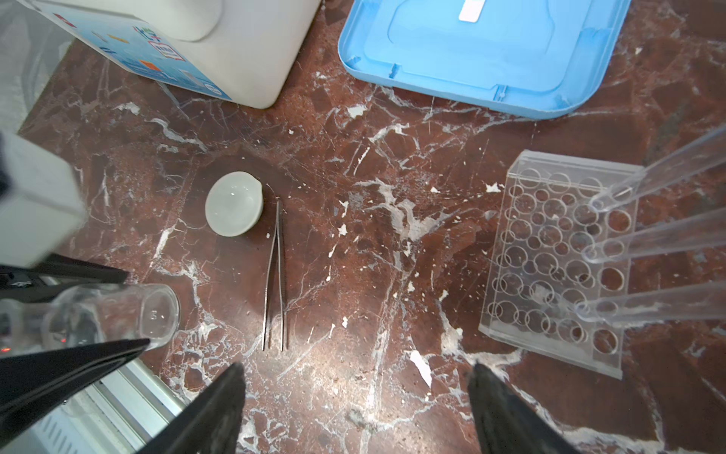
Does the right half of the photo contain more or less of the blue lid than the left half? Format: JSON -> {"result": "more"}
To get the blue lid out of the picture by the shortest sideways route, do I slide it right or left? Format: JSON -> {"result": "right"}
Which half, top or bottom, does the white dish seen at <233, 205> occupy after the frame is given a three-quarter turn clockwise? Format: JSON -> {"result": "bottom"}
